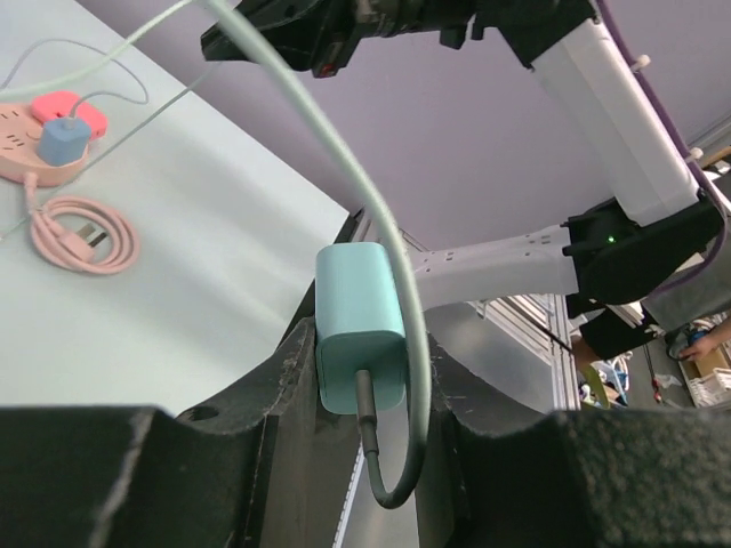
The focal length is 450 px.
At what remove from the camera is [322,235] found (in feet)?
2.409

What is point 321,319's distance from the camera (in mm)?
136

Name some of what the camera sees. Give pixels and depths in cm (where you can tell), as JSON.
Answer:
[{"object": "teal charger", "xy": [360, 331], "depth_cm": 12.7}, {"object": "dark plug", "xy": [363, 402]}]

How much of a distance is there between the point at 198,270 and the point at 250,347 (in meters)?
0.117

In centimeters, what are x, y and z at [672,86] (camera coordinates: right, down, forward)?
(41.7, -25.5, 61.2)

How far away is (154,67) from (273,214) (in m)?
0.310

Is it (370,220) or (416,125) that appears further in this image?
(370,220)

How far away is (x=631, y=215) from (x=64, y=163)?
596mm

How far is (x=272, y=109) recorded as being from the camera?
2.554 feet

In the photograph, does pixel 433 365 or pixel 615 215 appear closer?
pixel 433 365

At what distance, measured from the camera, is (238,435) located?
0.112 ft

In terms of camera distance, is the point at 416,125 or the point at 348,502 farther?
the point at 416,125

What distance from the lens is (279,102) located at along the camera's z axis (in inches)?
30.30

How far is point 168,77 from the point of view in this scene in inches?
28.49

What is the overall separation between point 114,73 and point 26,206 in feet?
0.952

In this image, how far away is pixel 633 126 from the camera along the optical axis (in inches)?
14.40

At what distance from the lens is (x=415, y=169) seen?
0.794 m

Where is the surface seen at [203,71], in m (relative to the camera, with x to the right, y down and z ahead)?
(-0.279, -0.339, 0.757)
